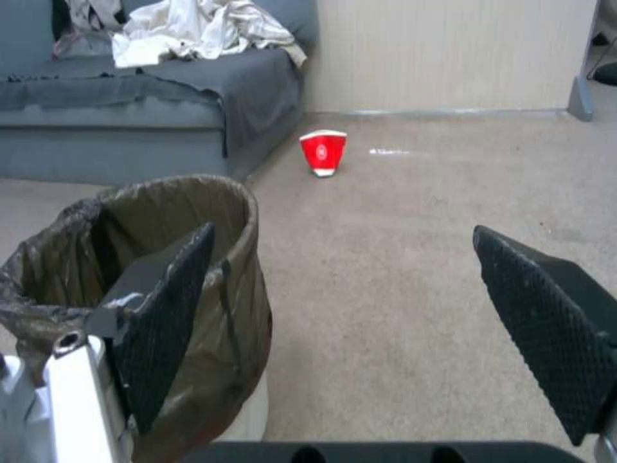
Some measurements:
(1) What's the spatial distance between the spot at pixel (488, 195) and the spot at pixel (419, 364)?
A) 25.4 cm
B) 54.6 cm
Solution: B) 54.6 cm
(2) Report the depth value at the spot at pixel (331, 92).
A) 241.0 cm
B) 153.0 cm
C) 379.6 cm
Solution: B) 153.0 cm
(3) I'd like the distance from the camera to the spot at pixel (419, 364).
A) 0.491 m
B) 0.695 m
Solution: A) 0.491 m
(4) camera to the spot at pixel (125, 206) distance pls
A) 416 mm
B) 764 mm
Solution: A) 416 mm
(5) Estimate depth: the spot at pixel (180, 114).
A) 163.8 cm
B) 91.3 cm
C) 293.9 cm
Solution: B) 91.3 cm
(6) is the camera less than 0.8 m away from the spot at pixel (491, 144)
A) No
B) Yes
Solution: A) No
